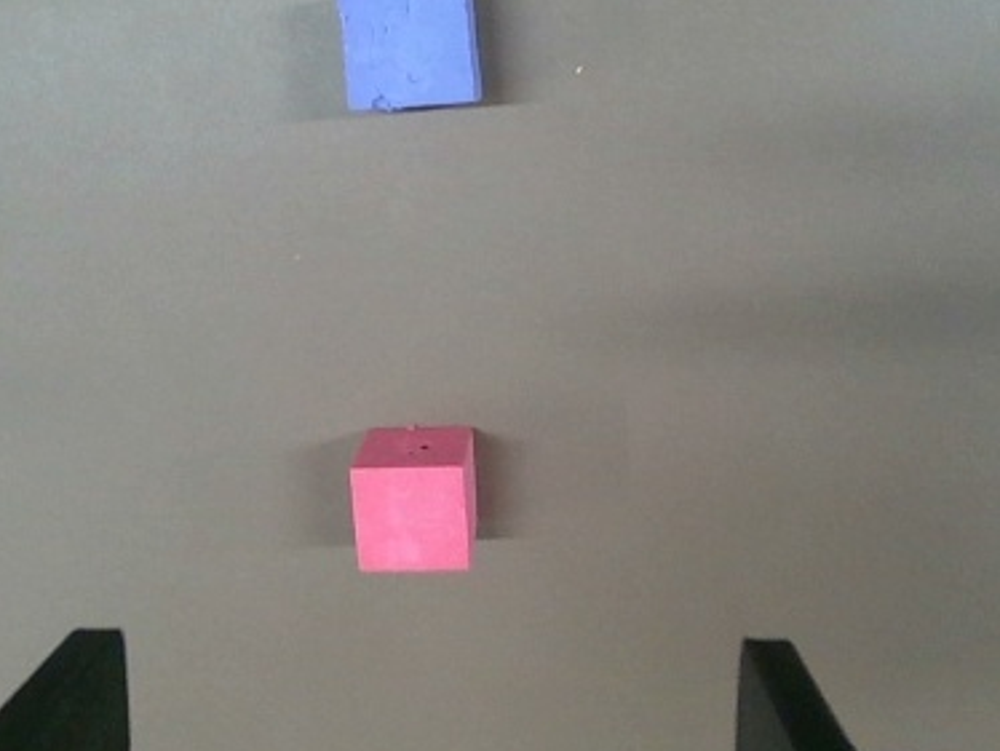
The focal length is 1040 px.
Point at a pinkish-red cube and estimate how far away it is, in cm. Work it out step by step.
Position in the image: (413, 474)
Edges: (413, 428), (413, 570)
Size in pixels = 570 - 428 = 142 px
Physical size ≈ 7.7 cm
Depth = focal length * physical size / size in pixels = 1040 * 7.7 / 142 = 56.4 cm
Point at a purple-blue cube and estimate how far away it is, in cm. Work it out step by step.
Position in the image: (413, 54)
Edges: (345, 51), (473, 37)
Size in pixels = sqrt((473 - 345)^2 + (51 - 37)^2) = 129 px
Physical size ≈ 6.1 cm
Depth = focal length * physical size / size in pixels = 1040 * 6.1 / 129 = 49.2 cm
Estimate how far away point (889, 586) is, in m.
0.603
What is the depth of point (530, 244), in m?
0.567
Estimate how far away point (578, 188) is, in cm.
55.9
